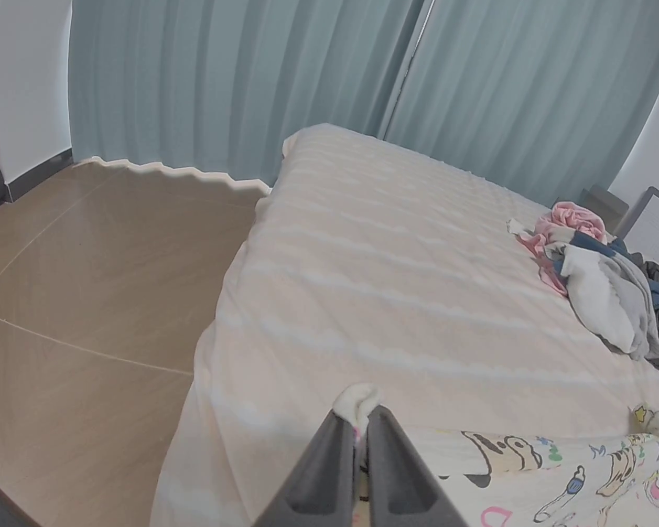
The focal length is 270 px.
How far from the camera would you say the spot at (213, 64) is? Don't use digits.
One hundred three centimetres.
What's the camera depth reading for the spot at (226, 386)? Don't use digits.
Seventeen centimetres.
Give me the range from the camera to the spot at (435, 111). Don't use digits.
One hundred twelve centimetres.
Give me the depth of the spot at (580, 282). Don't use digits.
Thirty-five centimetres.
